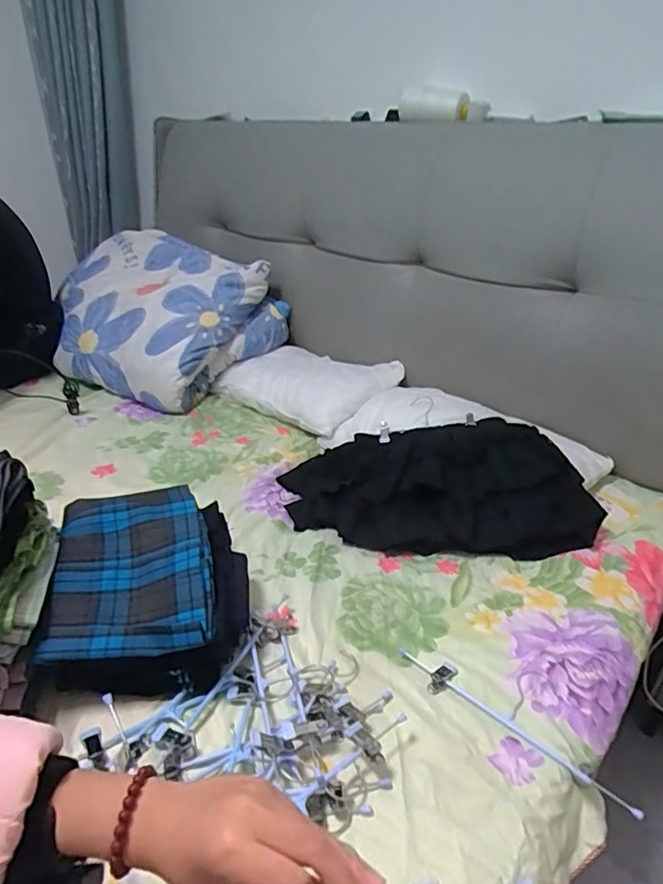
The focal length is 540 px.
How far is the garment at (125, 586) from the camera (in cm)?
71.7
